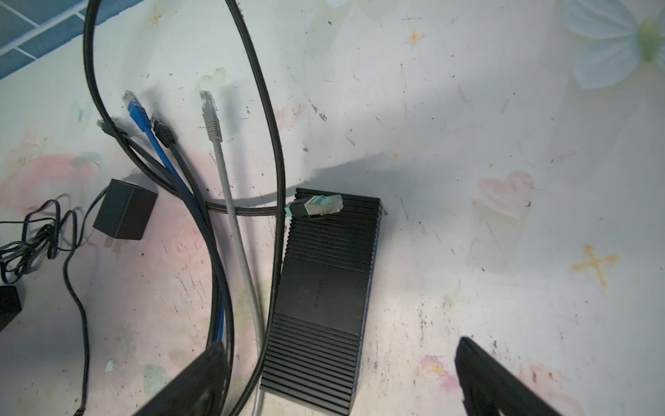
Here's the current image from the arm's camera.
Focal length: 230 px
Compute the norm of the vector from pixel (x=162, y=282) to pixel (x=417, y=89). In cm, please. 29.5 cm
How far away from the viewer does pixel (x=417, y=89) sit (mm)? 201 mm from the camera.
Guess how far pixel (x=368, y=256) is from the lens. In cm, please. Close to 16.4 cm.
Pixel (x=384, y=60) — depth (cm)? 21.2 cm, roughly.
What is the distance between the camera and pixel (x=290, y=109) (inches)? Looks like 8.9 in.
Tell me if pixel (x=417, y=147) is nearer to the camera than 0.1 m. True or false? false
